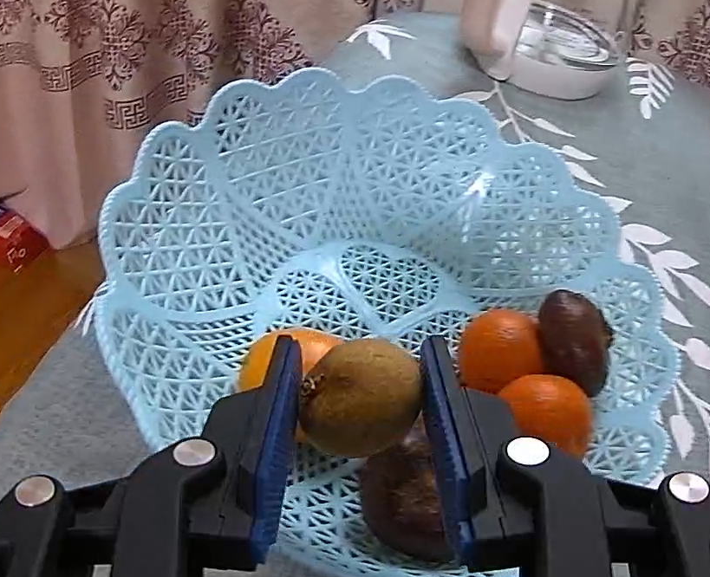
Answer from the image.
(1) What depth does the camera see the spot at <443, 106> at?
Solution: 0.246 metres
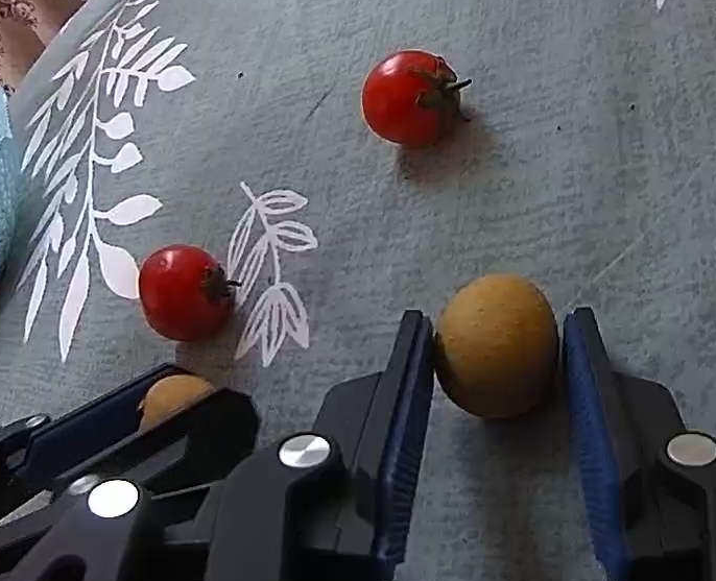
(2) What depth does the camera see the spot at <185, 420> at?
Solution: 0.146 metres
